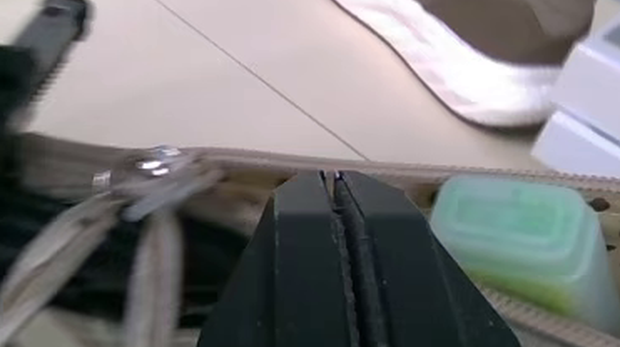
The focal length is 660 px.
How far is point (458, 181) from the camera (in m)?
0.112
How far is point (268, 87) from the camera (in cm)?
38.5
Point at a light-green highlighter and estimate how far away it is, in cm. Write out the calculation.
Pixel: (522, 239)
Opposite edges: (519, 299), (562, 187)
Apparent size = sqrt((562 - 519)^2 + (299 - 187)^2) = 120 px
Physical size ≈ 2.0 cm
Depth = focal length * physical size / apparent size = 660 * 2.0 / 120 = 11.0 cm
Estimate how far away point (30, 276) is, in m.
0.117
